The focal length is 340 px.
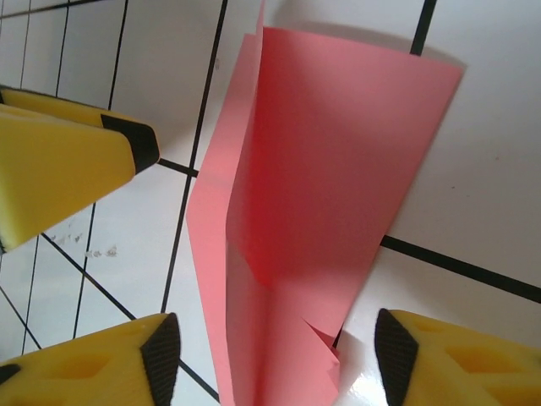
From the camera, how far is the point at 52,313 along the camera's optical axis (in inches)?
11.28

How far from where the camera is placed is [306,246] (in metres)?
0.131

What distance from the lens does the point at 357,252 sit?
0.390ft

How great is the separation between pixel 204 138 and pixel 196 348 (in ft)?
0.355

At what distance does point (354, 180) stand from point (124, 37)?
0.634ft

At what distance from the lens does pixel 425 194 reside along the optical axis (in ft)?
0.347

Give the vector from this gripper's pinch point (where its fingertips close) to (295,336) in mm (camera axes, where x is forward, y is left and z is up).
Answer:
(41, -8, -18)

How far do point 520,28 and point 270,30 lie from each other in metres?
0.090

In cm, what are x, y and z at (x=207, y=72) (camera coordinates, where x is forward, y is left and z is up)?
(17.0, 3.2, 6.9)

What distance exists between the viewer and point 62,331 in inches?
10.76

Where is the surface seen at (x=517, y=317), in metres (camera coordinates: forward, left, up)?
(0.091, -0.068, -0.030)

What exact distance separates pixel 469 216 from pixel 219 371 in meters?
0.129

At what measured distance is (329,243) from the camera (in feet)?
0.411

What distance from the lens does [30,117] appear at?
0.294 ft

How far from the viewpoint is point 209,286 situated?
0.166 m

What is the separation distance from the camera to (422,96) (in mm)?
107

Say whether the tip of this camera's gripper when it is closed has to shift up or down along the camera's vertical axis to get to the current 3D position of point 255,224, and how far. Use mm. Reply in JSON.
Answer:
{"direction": "up", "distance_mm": 27}

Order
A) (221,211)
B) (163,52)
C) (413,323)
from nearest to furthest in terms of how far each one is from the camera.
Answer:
(413,323) → (221,211) → (163,52)

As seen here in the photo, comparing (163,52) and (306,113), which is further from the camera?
(163,52)

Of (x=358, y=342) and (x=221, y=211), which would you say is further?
(x=221, y=211)

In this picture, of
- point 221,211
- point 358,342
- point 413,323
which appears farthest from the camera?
point 221,211

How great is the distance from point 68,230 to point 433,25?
0.280 meters

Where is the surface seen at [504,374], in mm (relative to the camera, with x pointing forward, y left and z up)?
(59, -42, -30)

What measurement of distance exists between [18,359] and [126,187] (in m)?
0.159

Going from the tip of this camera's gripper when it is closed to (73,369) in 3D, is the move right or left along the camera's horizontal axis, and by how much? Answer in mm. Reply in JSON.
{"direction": "left", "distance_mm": 44}

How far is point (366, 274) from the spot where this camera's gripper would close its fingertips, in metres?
0.041
